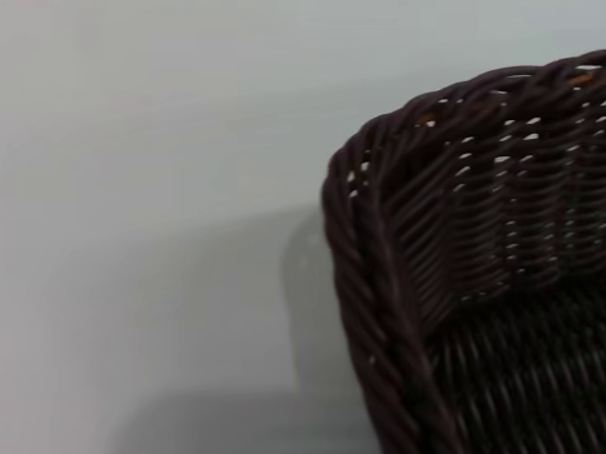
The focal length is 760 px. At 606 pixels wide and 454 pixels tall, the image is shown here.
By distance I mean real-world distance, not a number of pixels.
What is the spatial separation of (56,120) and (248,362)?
157 millimetres

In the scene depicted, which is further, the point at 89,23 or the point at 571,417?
the point at 89,23

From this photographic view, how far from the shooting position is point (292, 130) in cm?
36.9

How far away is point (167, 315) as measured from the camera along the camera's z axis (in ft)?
1.016

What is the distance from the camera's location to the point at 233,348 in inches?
11.93

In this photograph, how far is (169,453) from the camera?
0.917ft

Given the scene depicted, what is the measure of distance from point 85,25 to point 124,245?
144 millimetres

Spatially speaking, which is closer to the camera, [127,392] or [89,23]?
[127,392]

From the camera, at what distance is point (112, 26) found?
0.407 metres

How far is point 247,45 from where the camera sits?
15.87 inches

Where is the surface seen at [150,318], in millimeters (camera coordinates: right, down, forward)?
(-61, 37, 309)

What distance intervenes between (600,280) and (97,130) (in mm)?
236

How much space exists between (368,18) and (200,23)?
0.091 meters

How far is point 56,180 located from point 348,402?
0.165 m

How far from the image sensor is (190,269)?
32.2 cm

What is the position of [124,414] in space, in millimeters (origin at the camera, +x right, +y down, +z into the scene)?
(-67, 70, 286)

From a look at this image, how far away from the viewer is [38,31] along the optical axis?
0.402 m

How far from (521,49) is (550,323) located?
168 mm

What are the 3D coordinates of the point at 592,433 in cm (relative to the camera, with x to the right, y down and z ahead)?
(10.6, 7.6, 28.0)

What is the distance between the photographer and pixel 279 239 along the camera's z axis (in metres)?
0.333
